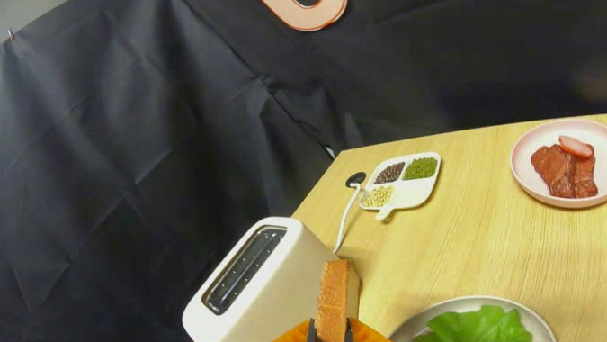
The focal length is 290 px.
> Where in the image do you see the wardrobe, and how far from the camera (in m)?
not found
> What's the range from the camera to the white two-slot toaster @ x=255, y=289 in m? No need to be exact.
0.29 m
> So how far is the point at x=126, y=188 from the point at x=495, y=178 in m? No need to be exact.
0.97 m
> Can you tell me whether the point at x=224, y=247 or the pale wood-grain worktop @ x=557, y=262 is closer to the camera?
the pale wood-grain worktop @ x=557, y=262
